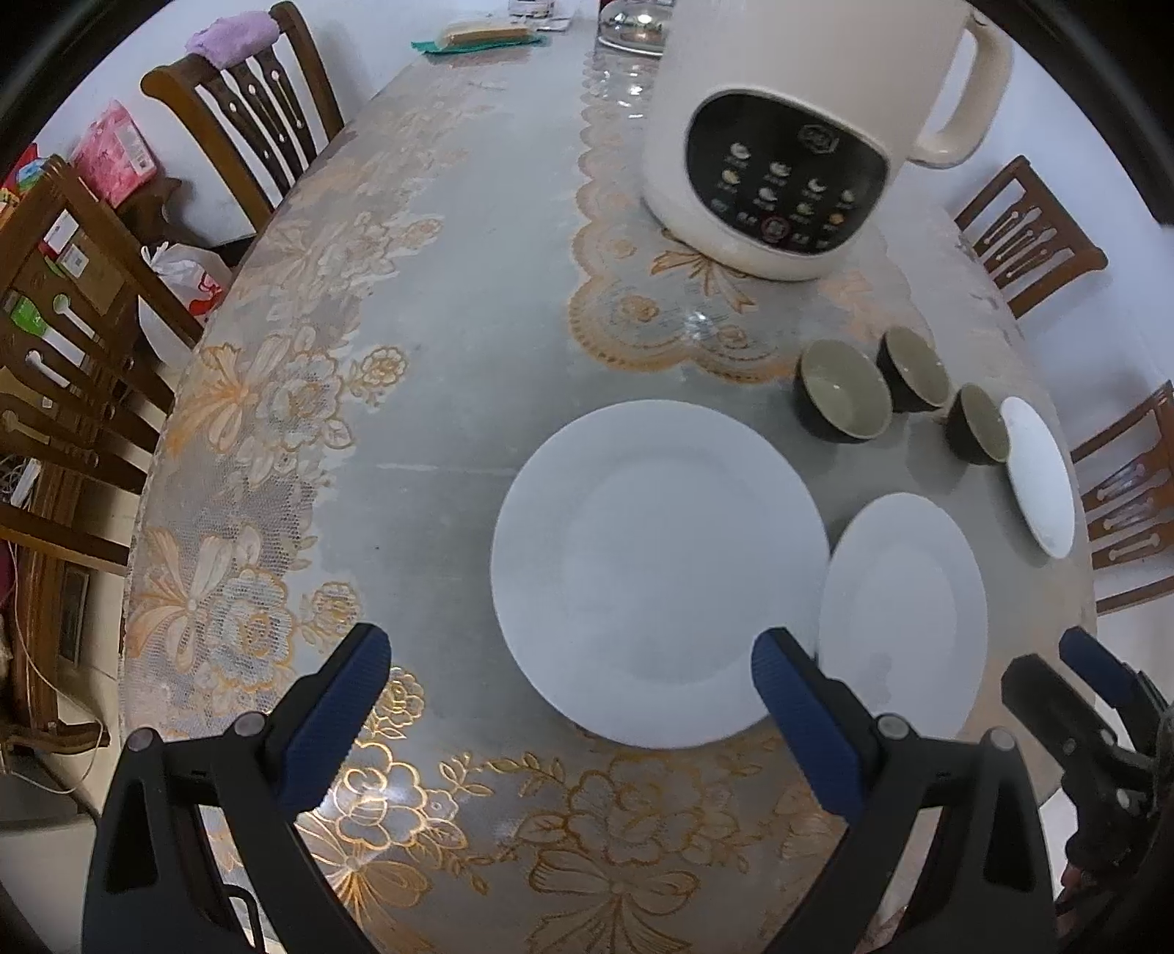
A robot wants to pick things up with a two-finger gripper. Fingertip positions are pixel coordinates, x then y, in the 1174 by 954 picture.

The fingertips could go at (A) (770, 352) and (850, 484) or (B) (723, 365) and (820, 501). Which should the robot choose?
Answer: A

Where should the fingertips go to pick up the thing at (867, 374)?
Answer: [[778, 354], [871, 465]]

